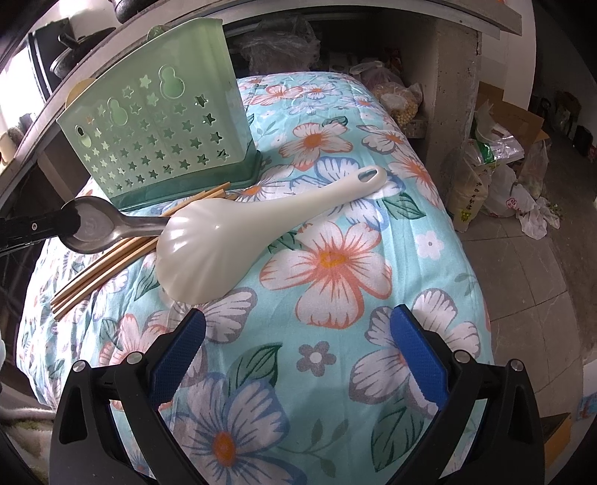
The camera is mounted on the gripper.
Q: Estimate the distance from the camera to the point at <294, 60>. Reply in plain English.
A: In camera coordinates, the point at <294, 60> has a depth of 433 mm.
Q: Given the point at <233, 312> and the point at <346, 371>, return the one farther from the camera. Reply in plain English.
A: Of the point at <233, 312> and the point at <346, 371>, the more remote from the camera is the point at <233, 312>.
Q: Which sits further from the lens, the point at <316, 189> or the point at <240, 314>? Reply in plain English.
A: Depth comparison of the point at <240, 314> and the point at <316, 189>: the farther is the point at <316, 189>.
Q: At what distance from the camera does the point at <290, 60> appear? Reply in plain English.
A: From the viewpoint of this photo, the point at <290, 60> is 440 mm away.
